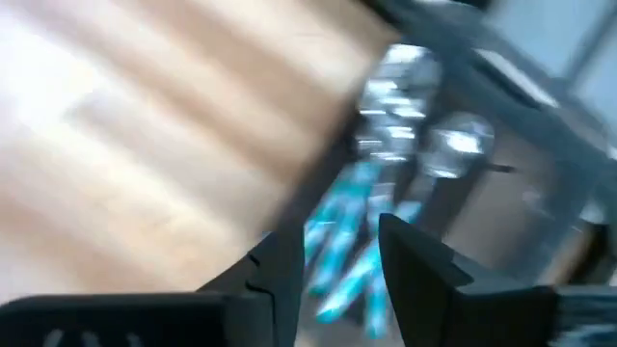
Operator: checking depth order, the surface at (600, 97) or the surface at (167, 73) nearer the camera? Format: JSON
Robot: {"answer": "surface at (167, 73)"}
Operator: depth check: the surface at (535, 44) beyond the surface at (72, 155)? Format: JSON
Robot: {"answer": true}
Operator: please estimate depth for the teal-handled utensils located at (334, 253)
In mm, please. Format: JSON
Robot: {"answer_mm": 233}
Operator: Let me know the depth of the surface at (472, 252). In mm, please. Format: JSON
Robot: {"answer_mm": 246}
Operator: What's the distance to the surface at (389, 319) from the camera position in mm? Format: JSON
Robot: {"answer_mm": 242}
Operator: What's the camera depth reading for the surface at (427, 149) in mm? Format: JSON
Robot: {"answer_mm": 235}
